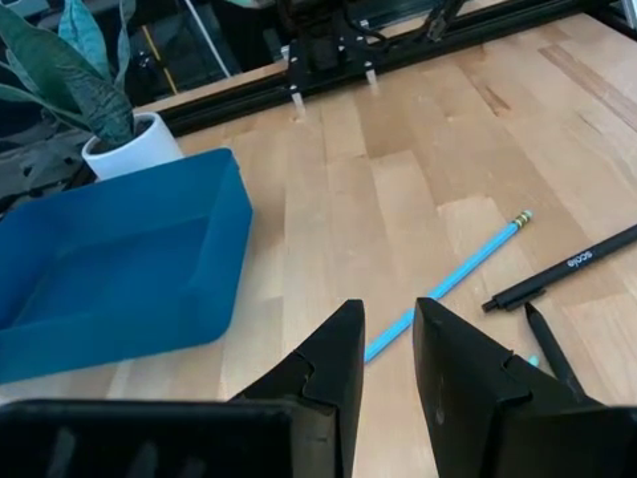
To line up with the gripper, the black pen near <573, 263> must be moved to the left in this image.
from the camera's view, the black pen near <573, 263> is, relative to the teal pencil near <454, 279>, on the right.
